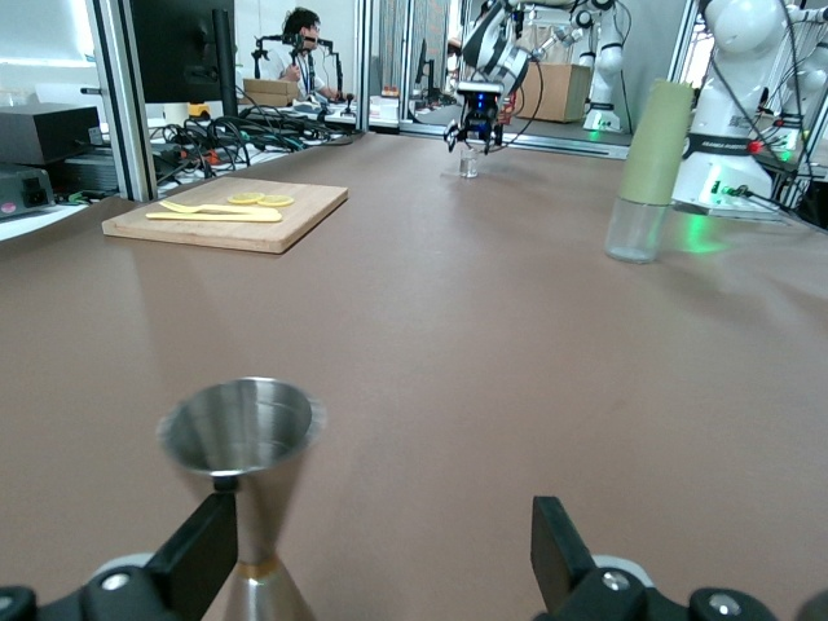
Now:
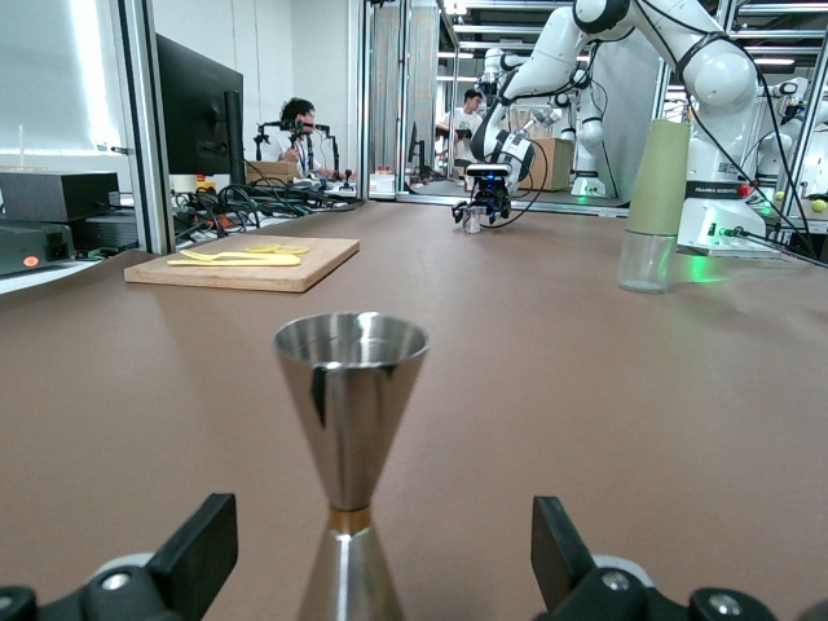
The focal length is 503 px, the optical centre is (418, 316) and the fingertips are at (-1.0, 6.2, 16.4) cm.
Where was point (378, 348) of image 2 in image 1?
[283, 416]
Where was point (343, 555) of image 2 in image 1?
[251, 597]
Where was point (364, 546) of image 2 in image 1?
[268, 592]
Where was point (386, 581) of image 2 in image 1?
[297, 614]
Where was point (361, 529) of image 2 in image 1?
[266, 577]
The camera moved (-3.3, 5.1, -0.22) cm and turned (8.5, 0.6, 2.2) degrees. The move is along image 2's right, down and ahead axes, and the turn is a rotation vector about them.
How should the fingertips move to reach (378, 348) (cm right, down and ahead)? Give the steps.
Match in image 1: (283, 416)
Lens distortion: small
Corrected for the turn = (283, 416) rotated by (-8.5, -0.6, -2.2) degrees = (277, 503)
Disparity in y = 503 − 348 = 155 px
Pixels from centre = 503 − 316 = 187 px
Depth = (focal length × move down − pixels from centre × move ahead) ÷ disparity = (503 × 5.1 − 187 × (-0.22)) ÷ 155 = (2565.3 − (-41.14)) ÷ 155 = 2606.44 ÷ 155 = 16.8 cm
Right of the camera = (x − centre x) × depth ÷ focal length = (378 − 418) × 16.8 ÷ 503 = -1.3 cm
Down from the camera = (y − centre y) × depth ÷ focal length = (348 − 316) × 16.8 ÷ 503 = 1.1 cm
Offset = (right, down, depth) − fingertips = (-1.3, 1.1, 16.8) − (-1.0, 6.2, 16.4) = (-0.3, -5.1, 0.4) cm
Is that point where the fingertips would close? no
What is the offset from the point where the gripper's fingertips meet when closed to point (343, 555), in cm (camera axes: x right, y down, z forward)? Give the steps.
Match in image 1: (251, 597)
Lens distortion: small
Corrected for the turn = (251, 597) rotated by (-8.5, -0.6, -2.2) degrees = (241, 713)
Disparity in y = 713 − 555 = 158 px
Pixels from centre = 713 − 316 = 397 px
Depth = (focal length × move down − pixels from centre × move ahead) ÷ disparity = (503 × 5.1 − 397 × (-0.22)) ÷ 158 = (2565.3 − (-87.34)) ÷ 158 = 2652.64 ÷ 158 = 16.8 cm
Right of the camera = (x − centre x) × depth ÷ focal length = (343 − 418) × 16.8 ÷ 503 = -2.5 cm
Down from the camera = (y − centre y) × depth ÷ focal length = (555 − 316) × 16.8 ÷ 503 = 8.0 cm
Offset = (right, down, depth) − fingertips = (-2.5, 8.0, 16.8) − (-1.0, 6.2, 16.4) = (-1.5, 1.8, 0.4) cm
Is that point where the fingertips would close? no
